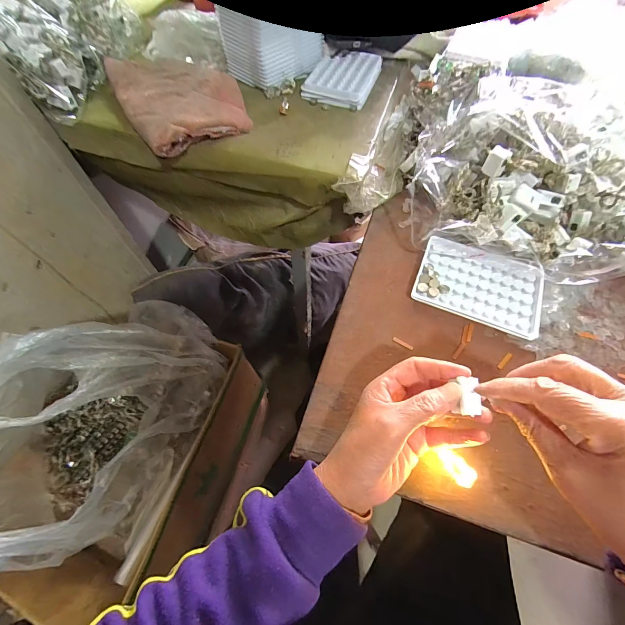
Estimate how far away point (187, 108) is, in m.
0.434
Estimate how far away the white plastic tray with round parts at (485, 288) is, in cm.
36.1
